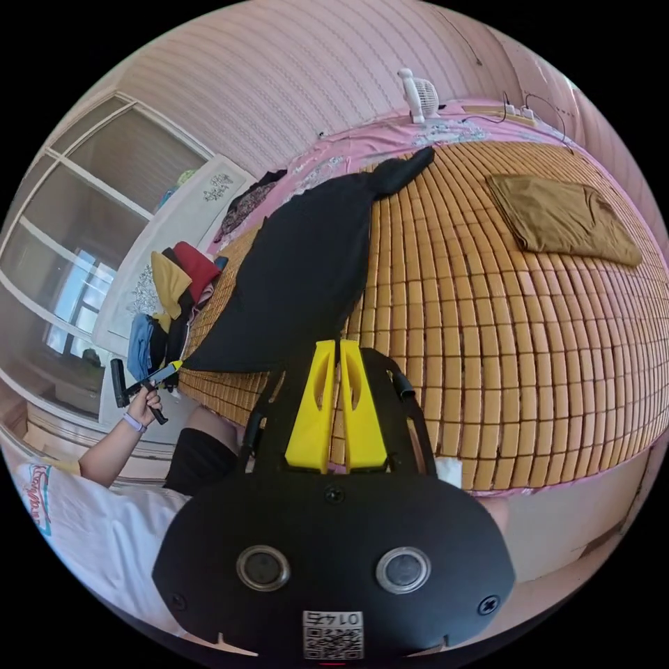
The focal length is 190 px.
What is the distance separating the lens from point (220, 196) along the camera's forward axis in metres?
1.227

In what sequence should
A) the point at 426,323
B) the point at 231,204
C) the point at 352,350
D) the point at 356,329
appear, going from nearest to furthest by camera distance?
the point at 352,350, the point at 426,323, the point at 356,329, the point at 231,204

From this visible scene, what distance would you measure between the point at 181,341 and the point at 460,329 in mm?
1018

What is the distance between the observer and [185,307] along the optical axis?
694 millimetres

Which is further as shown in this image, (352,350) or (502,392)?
(502,392)

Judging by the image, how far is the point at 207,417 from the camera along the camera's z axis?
50.2 cm

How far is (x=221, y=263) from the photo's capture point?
0.793 metres

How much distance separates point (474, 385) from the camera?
0.191 m

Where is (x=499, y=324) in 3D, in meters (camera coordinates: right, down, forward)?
(0.208, -0.021, 0.194)

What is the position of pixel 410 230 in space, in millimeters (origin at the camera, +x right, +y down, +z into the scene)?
(143, -208, 318)

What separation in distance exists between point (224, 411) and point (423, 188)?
2.356ft

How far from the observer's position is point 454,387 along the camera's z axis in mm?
202

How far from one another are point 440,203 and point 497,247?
163 mm

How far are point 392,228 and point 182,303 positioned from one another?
0.839 m

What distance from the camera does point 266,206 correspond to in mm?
873

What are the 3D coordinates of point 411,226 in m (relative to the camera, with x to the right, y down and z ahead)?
(0.148, -0.219, 0.320)

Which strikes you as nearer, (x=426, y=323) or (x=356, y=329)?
(x=426, y=323)

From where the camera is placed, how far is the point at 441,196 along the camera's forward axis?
309 millimetres

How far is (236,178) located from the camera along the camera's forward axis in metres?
1.319

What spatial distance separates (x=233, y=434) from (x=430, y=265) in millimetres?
675

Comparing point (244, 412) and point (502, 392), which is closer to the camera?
point (502, 392)

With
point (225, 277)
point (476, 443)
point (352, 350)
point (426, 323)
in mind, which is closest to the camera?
point (352, 350)

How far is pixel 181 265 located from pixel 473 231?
3.369 ft
